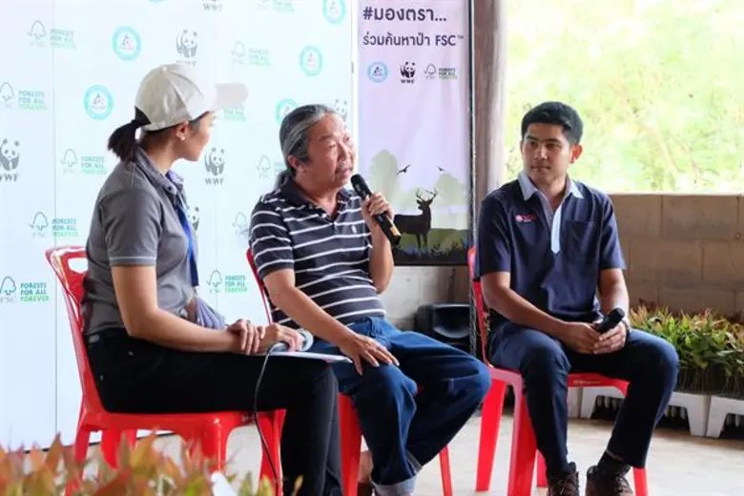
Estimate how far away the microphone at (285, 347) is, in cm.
375.0
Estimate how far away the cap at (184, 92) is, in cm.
380.0
